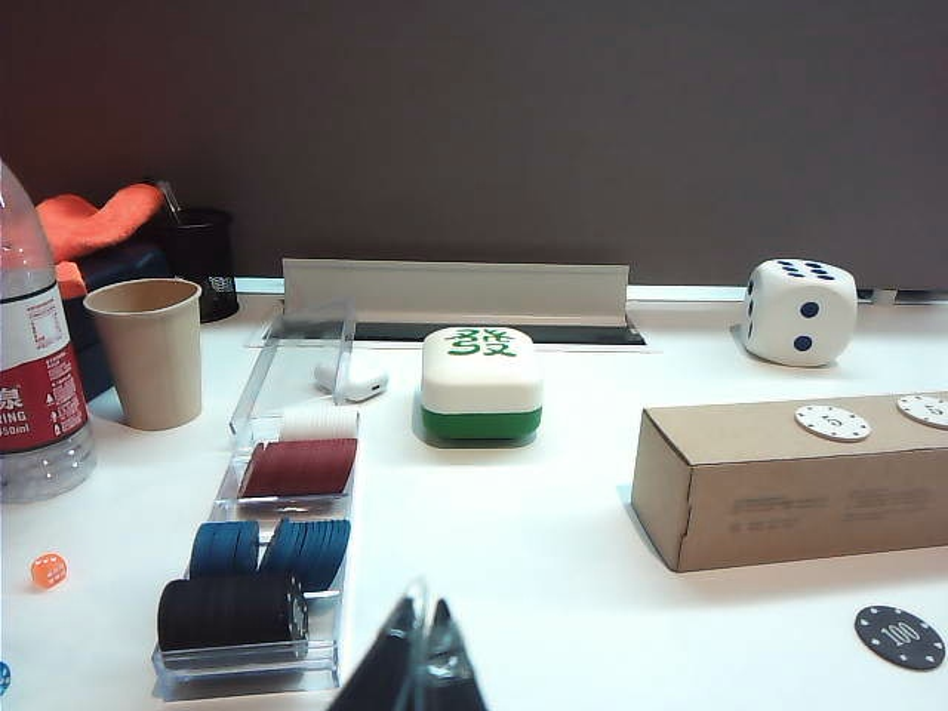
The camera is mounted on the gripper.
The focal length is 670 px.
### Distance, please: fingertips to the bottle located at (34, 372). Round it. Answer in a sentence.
The Euclidean distance from the gripper fingertips to the bottle located at (34, 372) is 38cm.

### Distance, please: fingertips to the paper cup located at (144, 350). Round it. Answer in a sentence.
The Euclidean distance from the gripper fingertips to the paper cup located at (144, 350) is 43cm.

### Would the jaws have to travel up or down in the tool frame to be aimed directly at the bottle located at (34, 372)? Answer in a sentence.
For pointing at the bottle located at (34, 372), the required vertical shift in the gripper's frame is down.

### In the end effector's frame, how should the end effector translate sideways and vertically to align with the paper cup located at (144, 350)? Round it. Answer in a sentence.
To center the paper cup located at (144, 350) on the tool axis, the gripper moves 23cm left and 14cm down.

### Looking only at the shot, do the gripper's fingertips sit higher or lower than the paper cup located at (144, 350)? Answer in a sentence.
The gripper's fingertips are lower in the shot.

